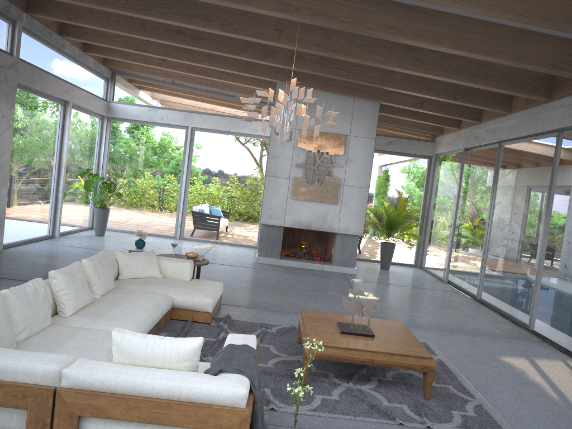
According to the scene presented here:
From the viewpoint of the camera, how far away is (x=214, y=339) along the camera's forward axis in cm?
478

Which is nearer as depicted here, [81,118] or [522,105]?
[522,105]

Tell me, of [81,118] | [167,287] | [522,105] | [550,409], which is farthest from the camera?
[81,118]

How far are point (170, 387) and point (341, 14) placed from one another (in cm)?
441

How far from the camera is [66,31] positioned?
8.87m

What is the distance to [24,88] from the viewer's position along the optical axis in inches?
319

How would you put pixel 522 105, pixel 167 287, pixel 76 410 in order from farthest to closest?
pixel 522 105, pixel 167 287, pixel 76 410

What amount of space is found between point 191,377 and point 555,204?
562 inches

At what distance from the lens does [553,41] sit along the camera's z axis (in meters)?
5.47

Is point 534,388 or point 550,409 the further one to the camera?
point 534,388

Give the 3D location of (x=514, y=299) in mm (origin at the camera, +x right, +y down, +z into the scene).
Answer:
(3388, 1262, 7338)

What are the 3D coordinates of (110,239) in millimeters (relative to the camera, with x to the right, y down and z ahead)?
(-3685, 533, 10392)

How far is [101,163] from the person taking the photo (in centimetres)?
1170

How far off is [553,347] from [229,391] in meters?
5.13

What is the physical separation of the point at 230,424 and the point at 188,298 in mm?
2854

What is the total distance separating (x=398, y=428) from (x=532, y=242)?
15.3 feet

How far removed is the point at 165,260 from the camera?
596cm

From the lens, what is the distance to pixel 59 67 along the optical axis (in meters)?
9.21

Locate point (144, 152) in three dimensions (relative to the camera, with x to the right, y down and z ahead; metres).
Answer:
(-3.35, -1.46, 11.75)

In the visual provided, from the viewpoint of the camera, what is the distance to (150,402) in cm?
247

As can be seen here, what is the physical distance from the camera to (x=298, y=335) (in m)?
4.96

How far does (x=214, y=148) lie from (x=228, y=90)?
143cm

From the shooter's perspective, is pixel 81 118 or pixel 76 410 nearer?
pixel 76 410
